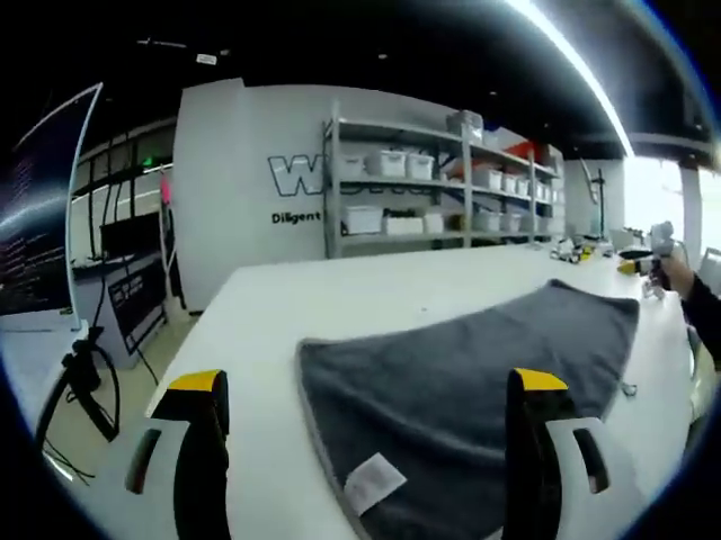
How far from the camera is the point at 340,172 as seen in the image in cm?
209.8

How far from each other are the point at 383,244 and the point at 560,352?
2.607 m

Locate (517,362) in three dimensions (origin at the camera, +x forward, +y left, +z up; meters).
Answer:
(0.262, -0.213, -0.130)

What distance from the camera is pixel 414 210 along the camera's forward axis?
2.942 meters

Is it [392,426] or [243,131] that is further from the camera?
[243,131]

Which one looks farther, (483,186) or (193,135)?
(483,186)

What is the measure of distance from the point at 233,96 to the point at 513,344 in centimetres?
307.6

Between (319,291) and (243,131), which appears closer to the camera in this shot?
(319,291)

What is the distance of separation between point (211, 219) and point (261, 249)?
0.668 metres

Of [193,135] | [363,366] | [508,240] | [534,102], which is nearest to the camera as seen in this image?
[363,366]

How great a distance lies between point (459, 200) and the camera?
10.347 feet

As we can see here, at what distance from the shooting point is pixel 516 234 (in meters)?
2.887

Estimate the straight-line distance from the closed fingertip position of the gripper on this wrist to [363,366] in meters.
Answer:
0.190

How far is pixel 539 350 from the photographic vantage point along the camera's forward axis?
27.8 cm

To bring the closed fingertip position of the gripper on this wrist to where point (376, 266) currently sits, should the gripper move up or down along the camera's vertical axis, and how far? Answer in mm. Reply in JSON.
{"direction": "up", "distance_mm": 62}

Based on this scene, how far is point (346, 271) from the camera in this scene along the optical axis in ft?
2.644

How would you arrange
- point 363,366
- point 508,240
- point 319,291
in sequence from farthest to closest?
1. point 508,240
2. point 319,291
3. point 363,366

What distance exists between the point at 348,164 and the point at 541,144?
4514 millimetres

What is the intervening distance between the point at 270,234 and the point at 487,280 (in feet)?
7.454

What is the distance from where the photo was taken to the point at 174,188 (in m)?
1.824

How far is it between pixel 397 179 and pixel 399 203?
77.9cm

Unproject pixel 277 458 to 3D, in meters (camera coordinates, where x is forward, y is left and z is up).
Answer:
(0.151, 0.077, -0.168)

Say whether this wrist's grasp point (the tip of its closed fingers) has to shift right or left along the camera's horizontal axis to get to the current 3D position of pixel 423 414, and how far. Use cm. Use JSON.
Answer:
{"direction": "right", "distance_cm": 6.2}

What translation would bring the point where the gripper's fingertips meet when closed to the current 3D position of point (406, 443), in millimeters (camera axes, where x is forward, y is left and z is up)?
(44, -40, -106)

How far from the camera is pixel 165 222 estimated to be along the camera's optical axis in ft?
5.545

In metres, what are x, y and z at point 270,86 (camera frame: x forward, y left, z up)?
(1.983, 1.079, 2.115)

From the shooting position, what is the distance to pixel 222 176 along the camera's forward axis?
2062 mm
